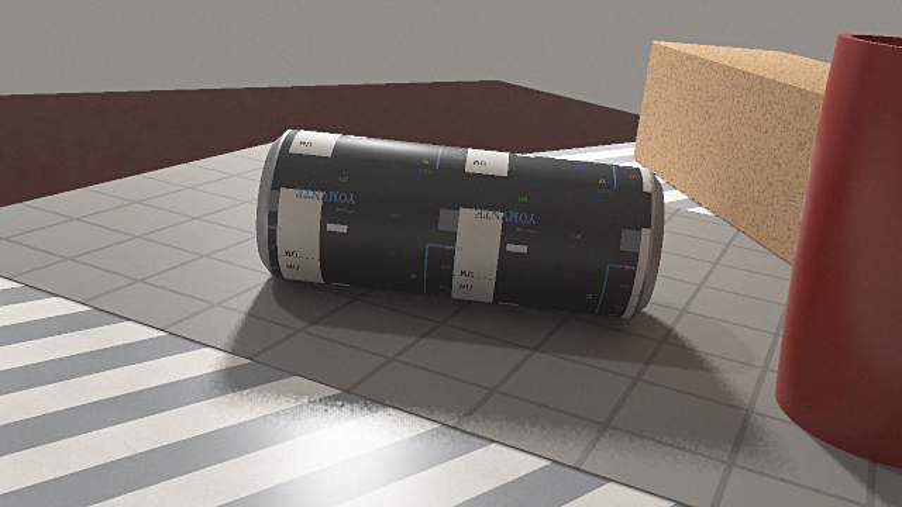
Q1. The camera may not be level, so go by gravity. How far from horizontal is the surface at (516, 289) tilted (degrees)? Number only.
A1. 58

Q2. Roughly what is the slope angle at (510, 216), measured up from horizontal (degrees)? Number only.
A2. 64

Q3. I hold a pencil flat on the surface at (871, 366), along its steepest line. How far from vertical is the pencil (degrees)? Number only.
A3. 5

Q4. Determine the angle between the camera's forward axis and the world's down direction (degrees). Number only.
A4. 71

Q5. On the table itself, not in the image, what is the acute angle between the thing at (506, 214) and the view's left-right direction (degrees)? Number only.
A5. 4

